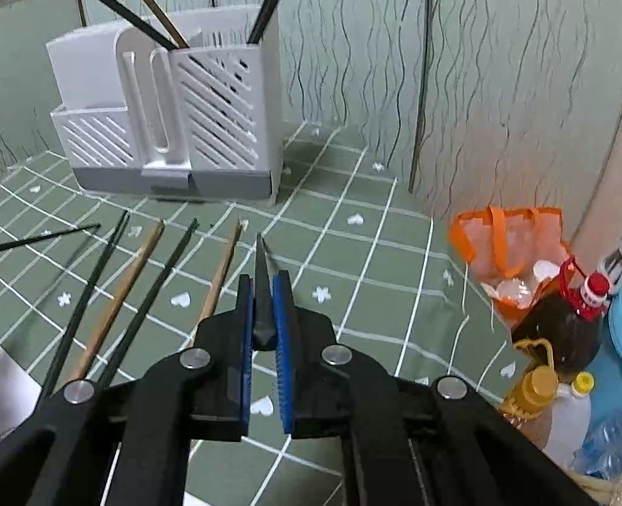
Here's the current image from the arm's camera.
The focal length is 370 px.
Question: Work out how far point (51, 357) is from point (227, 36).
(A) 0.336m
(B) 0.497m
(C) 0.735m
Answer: (A)

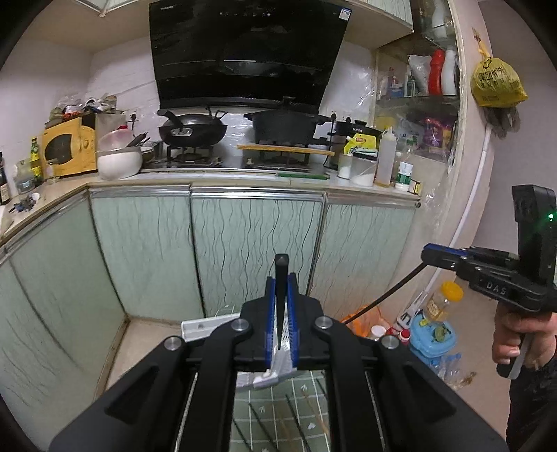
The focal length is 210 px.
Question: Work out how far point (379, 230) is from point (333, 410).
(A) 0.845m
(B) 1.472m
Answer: (A)

